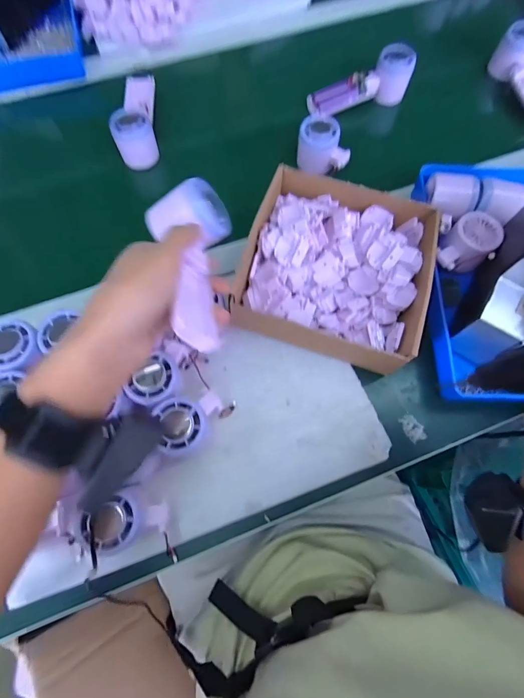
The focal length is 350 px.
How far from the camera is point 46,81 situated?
1.865 feet

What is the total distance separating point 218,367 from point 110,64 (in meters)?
0.569

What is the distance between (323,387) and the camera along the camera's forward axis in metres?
0.402

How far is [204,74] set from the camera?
2.555 feet

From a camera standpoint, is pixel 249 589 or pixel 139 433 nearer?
pixel 139 433

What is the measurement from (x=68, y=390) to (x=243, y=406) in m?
0.226

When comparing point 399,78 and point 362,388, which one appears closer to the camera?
point 362,388

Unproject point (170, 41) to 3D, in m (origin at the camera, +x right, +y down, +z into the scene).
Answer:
(-0.159, -0.536, 0.605)

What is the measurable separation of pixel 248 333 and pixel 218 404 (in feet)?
0.312

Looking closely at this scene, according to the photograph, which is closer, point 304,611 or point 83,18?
point 304,611

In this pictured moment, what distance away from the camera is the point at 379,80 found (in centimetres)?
53.6

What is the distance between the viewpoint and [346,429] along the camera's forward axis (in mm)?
390

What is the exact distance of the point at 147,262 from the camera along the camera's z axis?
241 mm

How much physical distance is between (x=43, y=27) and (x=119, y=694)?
1.007 m

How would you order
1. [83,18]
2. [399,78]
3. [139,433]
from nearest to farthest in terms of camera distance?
[139,433] → [399,78] → [83,18]

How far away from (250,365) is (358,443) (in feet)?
0.492

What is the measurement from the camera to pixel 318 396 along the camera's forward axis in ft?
1.316

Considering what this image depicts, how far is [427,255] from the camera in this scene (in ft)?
1.296

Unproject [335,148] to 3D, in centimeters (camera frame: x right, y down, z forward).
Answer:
(10.3, -28.2, 48.9)

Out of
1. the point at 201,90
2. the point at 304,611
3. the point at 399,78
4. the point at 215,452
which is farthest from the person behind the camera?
the point at 201,90

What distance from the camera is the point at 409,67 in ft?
1.724

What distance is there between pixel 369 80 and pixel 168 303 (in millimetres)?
534

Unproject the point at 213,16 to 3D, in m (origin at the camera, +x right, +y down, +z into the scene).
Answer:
(-0.086, -0.594, 0.619)
